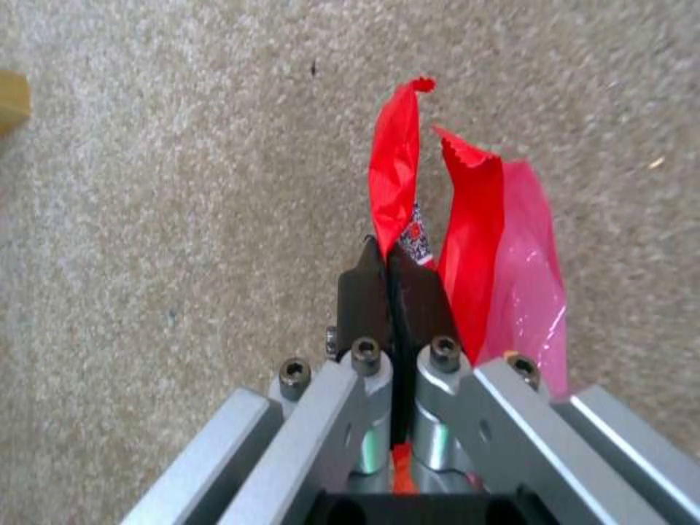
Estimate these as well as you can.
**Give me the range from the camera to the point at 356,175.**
About 0.155 meters from the camera.

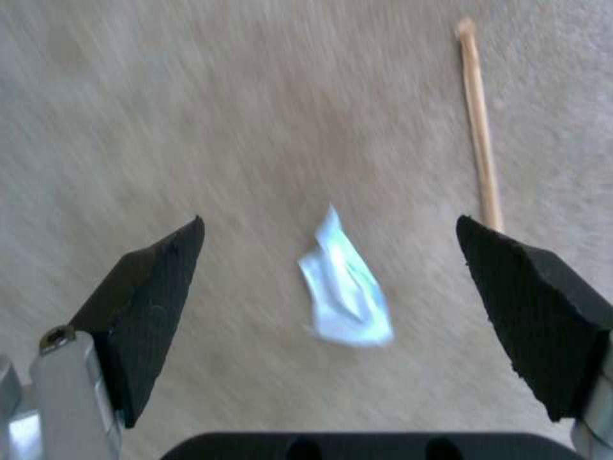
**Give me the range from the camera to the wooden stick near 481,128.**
About 0.333 meters from the camera.

